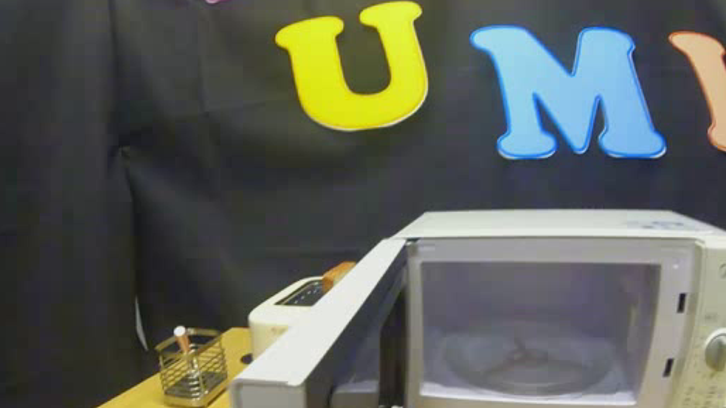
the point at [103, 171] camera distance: 97 cm.
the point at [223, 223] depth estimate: 101 cm.
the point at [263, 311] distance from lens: 51 cm.
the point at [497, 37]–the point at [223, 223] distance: 76 cm.
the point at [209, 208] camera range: 102 cm.
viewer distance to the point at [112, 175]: 99 cm.
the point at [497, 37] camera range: 85 cm.
